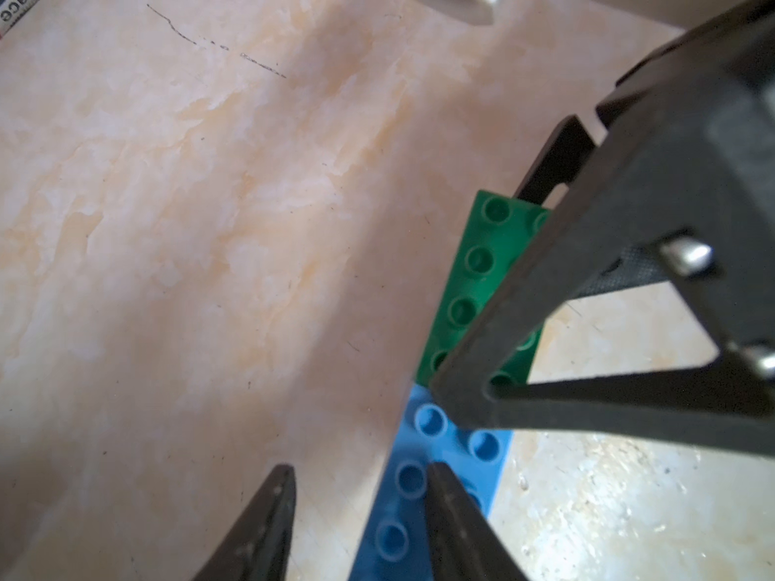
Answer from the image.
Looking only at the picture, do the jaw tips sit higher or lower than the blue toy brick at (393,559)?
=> higher
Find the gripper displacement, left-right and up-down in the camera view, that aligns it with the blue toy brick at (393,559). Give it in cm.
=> right by 1.0 centimetres, down by 1.6 centimetres
